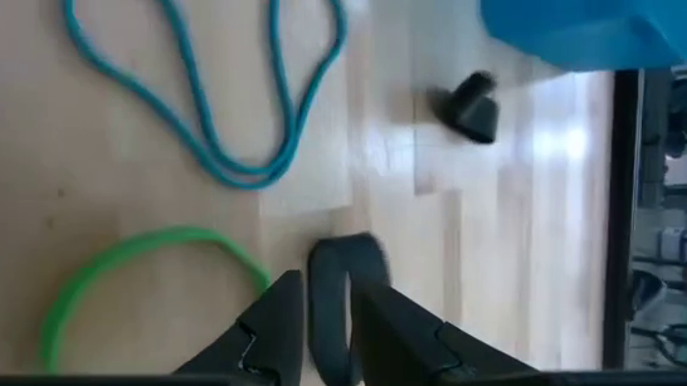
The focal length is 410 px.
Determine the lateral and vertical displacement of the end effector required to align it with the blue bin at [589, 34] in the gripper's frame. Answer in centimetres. right 13.9 / up 7.3
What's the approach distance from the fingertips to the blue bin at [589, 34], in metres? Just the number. 0.134
